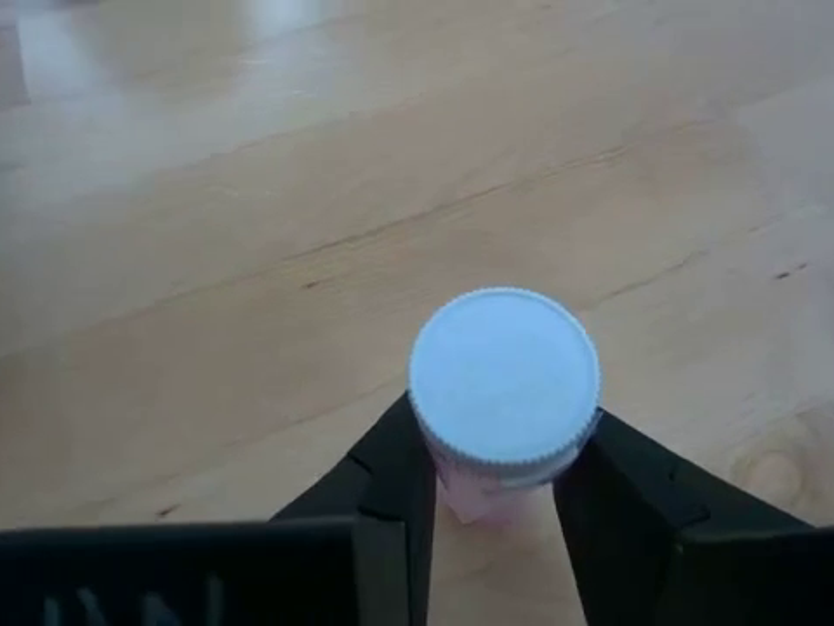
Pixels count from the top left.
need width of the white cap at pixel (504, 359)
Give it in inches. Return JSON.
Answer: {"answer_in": 1.0}
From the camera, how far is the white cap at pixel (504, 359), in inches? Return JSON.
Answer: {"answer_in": 3.1}
